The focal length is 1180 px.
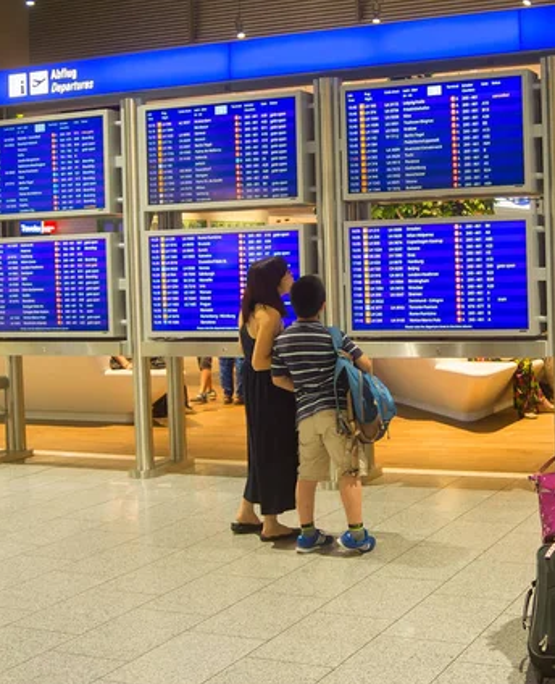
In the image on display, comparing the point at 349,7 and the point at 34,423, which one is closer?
the point at 34,423

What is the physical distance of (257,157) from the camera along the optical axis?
280 inches

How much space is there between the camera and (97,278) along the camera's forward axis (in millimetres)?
7735

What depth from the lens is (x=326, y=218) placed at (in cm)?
701

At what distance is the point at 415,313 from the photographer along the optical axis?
685cm

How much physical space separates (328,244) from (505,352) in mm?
1233

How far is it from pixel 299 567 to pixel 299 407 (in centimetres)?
72

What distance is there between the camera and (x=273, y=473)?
5768mm

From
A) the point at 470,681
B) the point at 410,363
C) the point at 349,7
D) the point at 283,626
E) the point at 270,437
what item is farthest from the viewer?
the point at 349,7

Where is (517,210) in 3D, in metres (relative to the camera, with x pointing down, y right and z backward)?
(-0.75, 1.37, -6.71)

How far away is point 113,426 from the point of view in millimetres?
10483

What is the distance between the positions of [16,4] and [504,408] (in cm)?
1116

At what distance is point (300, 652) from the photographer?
411 centimetres

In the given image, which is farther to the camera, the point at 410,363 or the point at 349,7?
the point at 349,7

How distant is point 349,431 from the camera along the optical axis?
17.5 feet

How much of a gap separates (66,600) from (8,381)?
156 inches

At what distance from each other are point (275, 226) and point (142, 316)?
1129 mm

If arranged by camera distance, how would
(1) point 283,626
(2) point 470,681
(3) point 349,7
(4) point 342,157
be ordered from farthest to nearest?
(3) point 349,7 → (4) point 342,157 → (1) point 283,626 → (2) point 470,681

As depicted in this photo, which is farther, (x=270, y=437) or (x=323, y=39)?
(x=323, y=39)

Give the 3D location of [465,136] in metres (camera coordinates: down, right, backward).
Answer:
(-1.16, 1.06, -6.60)

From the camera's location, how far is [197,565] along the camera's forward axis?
5.40m

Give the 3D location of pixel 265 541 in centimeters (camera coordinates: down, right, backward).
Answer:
(97, -6, -582)

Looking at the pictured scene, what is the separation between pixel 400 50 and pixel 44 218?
266 centimetres
